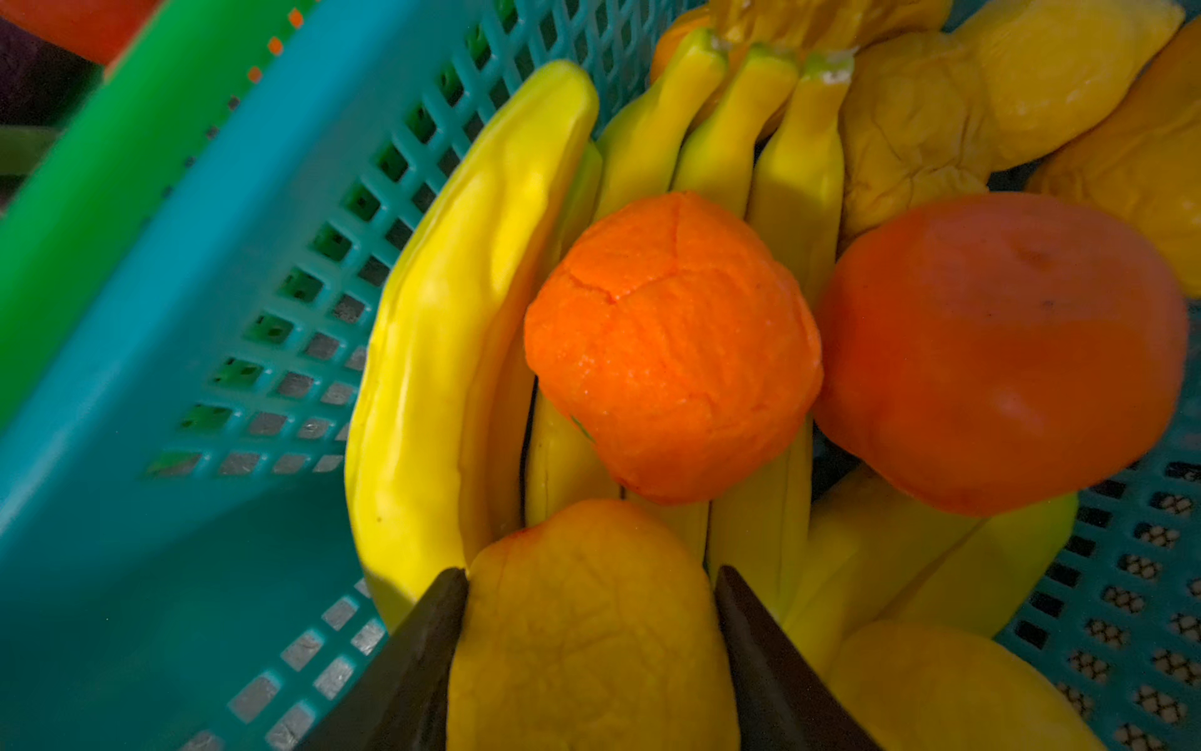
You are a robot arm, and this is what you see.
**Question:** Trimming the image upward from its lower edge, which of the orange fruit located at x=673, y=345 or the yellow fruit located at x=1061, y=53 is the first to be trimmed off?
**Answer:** the orange fruit

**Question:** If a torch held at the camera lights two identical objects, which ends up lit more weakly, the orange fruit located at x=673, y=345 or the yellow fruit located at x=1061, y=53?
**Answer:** the yellow fruit

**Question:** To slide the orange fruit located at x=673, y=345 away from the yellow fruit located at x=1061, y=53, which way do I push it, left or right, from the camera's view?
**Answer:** left

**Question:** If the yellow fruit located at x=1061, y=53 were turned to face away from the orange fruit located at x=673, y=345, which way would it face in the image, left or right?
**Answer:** right

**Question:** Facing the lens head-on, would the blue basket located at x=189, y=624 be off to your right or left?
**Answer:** right

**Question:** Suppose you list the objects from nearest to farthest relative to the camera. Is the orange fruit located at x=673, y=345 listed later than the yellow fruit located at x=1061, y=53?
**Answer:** no

